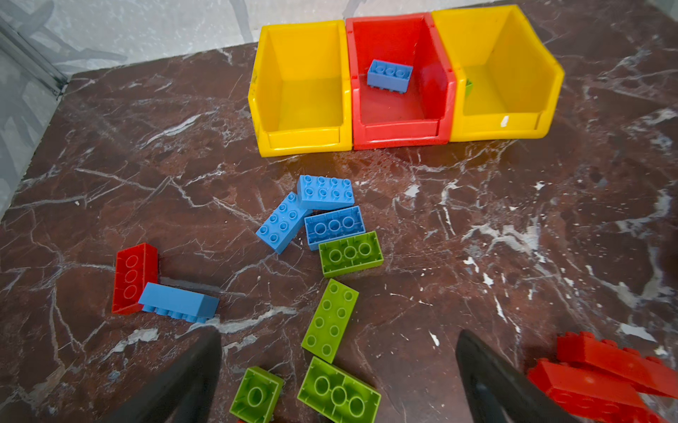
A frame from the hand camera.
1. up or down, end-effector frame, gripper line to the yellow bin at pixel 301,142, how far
2.4 cm up
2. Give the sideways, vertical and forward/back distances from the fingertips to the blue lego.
8.6 cm right / 9.8 cm up / 35.2 cm forward
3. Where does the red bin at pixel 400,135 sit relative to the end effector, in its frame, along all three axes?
8.3 cm right / 3.3 cm up / 24.5 cm forward
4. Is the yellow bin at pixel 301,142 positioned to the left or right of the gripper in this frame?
Left
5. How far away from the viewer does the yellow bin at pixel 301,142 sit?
30.4 cm
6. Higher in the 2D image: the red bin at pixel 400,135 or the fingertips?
The red bin at pixel 400,135
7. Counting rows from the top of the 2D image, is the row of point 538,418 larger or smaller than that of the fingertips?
Larger
